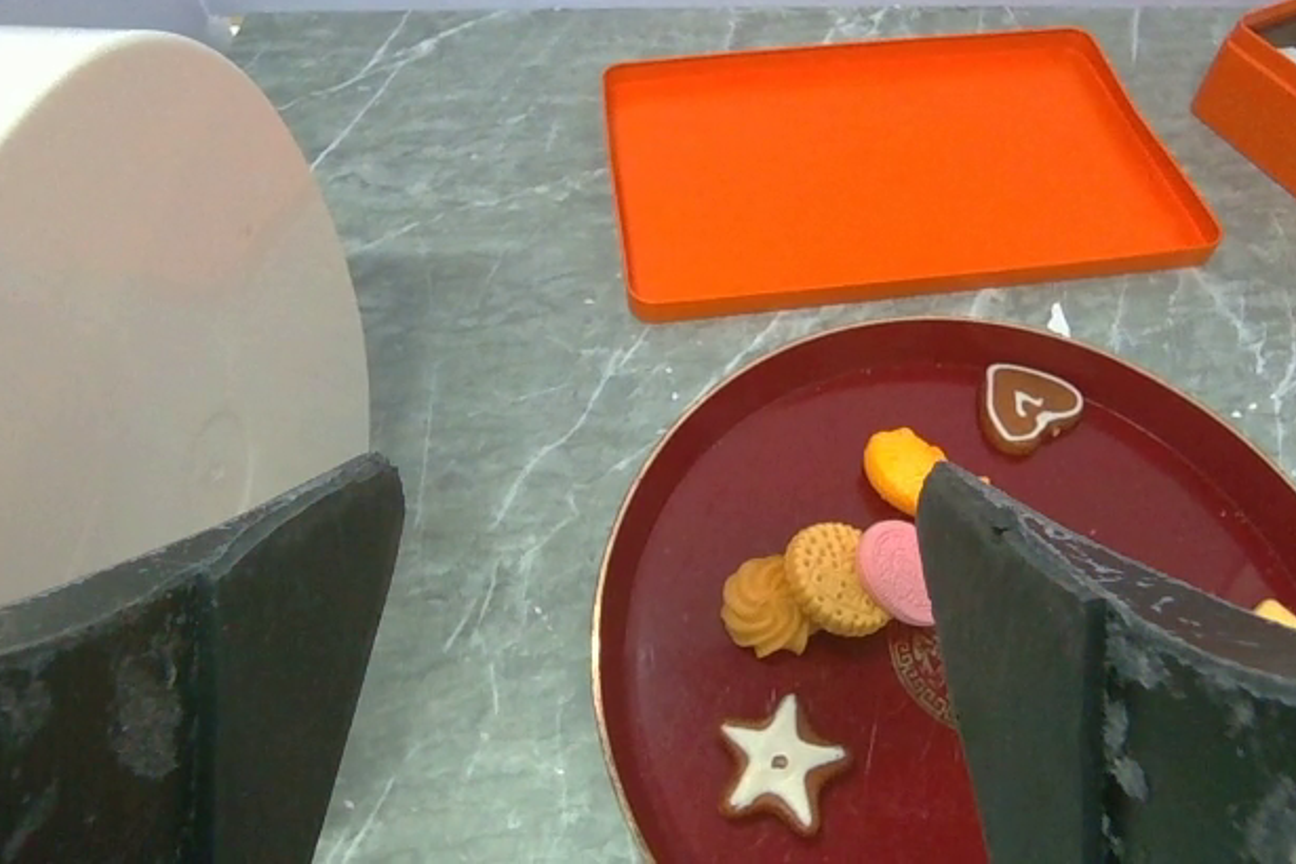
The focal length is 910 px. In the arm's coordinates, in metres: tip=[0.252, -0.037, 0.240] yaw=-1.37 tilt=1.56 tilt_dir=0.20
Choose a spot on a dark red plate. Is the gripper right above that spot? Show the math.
Dark red plate: pixel (1151, 479)
Where the gripper would land: (666, 799)
Error right in the picture ≈ 0.214 m
Error up in the picture ≈ 0.135 m
Picture right, in the arm's axes = (cos(yaw), sin(yaw)) = (cos(-1.37), sin(-1.37)) = (0.199, -0.980)
Picture up, in the arm's axes = (-sin(yaw), cos(yaw)) = (0.980, 0.199)
Move = error right × picture right + error up × picture up = 0.214 × (0.199, -0.980) + 0.135 × (0.980, 0.199) = (0.175, -0.183) m
Target = tip + move = (0.252, -0.037) + (0.175, -0.183) = (0.427, -0.220) m
Length of the move = √(0.175² + (-0.183)²) = 0.253 m
Lined up (within 0.02 m)? 0.253 ≥ 0.02, so no
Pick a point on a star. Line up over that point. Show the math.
Star: pixel (784, 759)
Where the gripper would land: (666, 799)
Error right in the picture ≈ 0.042 m
Error up in the picture ≈ 0.012 m
Picture right, in the arm's axes = (cos(yaw), sin(yaw)) = (cos(-1.37), sin(-1.37)) = (0.199, -0.980)
Picture up, in the arm's axes = (-sin(yaw), cos(yaw)) = (0.980, 0.199)
Move = error right × picture right + error up × picture up = 0.042 × (0.199, -0.980) + 0.012 × (0.980, 0.199) = (0.020, -0.039) m
Target = tip + move = (0.252, -0.037) + (0.020, -0.039) = (0.272, -0.076) m
Length of the move = √(0.020² + (-0.039)²) = 0.044 m
Lined up already (within 0.02 m)? 0.044 ≥ 0.02, so no
